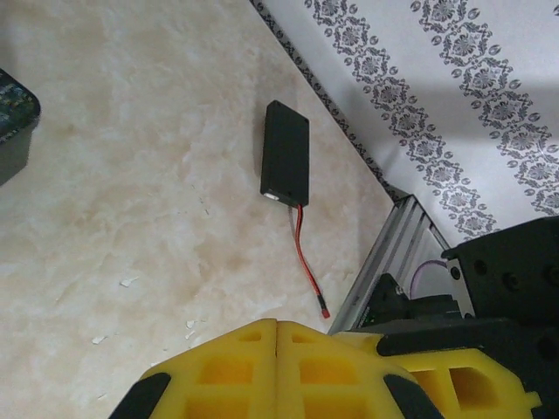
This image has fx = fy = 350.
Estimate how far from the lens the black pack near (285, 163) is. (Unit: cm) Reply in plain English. Its depth is about 45.2 centimeters.
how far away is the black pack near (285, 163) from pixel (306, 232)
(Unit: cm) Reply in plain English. My estimate is 9.7 centimeters.
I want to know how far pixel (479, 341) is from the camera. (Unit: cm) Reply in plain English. Depth: 9.2 centimeters.
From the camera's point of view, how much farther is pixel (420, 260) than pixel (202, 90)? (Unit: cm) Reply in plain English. It's 18.7 centimeters deeper.
